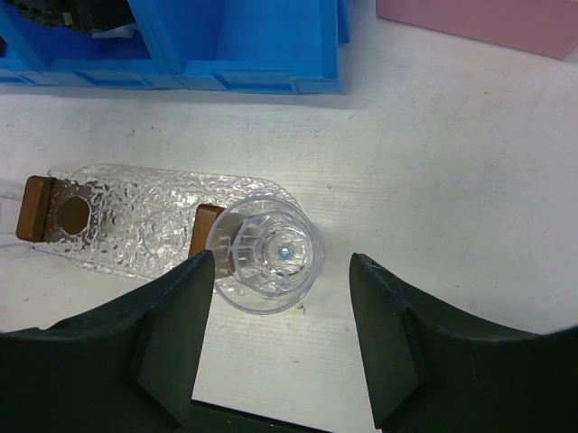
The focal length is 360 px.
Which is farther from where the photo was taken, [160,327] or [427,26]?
[427,26]

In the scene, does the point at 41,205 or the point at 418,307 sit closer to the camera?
the point at 418,307

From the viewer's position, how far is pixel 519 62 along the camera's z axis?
1.002 ft

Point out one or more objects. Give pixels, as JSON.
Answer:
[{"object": "clear cup", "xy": [266, 253]}]

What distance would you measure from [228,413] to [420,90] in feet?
1.165

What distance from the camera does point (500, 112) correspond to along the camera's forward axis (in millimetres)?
306

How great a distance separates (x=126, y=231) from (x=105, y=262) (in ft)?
0.138

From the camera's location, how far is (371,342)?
112mm

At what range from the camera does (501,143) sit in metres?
0.304

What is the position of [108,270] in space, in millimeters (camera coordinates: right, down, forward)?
(-193, 59, 382)

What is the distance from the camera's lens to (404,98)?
32.6cm

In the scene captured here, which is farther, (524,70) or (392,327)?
(524,70)

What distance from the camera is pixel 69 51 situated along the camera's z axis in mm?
368

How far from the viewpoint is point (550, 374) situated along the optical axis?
0.042m

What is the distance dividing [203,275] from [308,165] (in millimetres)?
227

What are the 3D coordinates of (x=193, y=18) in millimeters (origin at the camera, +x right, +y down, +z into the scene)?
(-87, -183, 327)

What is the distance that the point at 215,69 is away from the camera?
1.018ft

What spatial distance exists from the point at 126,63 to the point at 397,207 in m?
0.285
